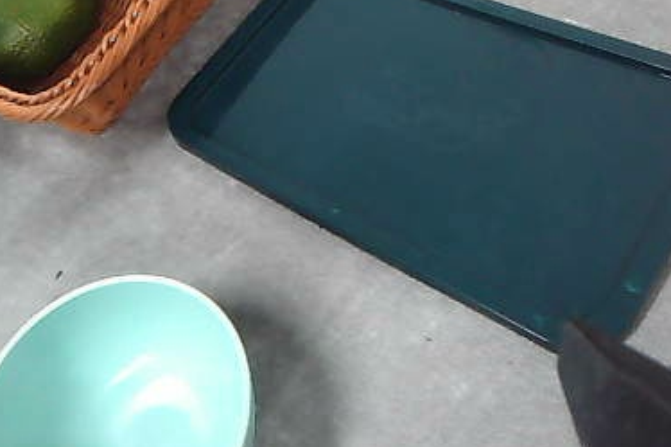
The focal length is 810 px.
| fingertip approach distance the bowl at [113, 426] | 0.196 meters |
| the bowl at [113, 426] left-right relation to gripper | left |
